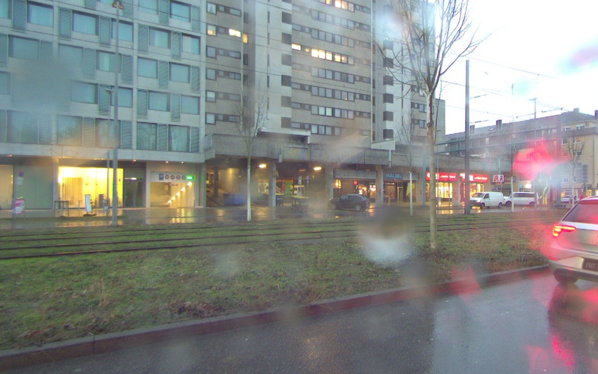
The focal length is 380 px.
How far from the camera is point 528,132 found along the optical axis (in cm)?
3201

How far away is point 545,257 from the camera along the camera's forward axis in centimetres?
540

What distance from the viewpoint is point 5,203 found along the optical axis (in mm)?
31230

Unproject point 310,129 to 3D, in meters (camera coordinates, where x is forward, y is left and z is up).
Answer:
(56.05, -1.79, 8.27)

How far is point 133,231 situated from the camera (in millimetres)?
11264

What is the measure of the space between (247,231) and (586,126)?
90.6 metres

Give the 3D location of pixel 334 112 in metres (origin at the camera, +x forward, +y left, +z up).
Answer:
(57.79, -5.53, 11.09)

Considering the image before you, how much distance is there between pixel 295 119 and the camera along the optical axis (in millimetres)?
54557

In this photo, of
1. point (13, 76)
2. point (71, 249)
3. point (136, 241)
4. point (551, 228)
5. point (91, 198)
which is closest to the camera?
point (551, 228)

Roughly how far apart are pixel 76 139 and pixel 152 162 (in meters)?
6.41

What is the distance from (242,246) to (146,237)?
3237 millimetres

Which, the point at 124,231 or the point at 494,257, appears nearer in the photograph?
the point at 494,257

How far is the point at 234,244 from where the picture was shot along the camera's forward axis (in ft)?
27.8

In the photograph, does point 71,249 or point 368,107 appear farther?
point 368,107

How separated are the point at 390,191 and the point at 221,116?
26.0 metres

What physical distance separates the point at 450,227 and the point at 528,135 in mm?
25340

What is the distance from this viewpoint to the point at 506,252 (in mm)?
7580

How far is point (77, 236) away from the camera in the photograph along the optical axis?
409 inches

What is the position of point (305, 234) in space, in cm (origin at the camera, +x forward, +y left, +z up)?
(1033, -19, -126)

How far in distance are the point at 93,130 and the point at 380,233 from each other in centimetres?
3039

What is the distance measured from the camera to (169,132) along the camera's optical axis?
124 feet

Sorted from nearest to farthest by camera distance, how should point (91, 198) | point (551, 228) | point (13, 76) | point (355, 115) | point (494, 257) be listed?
1. point (551, 228)
2. point (494, 257)
3. point (13, 76)
4. point (91, 198)
5. point (355, 115)

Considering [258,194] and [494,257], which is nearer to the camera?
[494,257]
